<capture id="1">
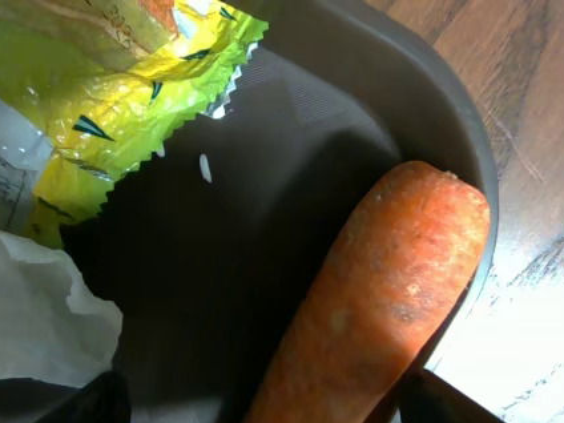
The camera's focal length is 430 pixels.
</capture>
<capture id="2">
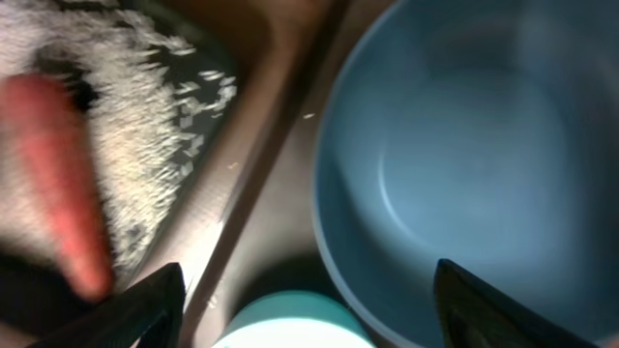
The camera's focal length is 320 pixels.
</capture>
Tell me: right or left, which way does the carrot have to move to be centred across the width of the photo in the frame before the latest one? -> left
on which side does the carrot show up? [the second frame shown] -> left
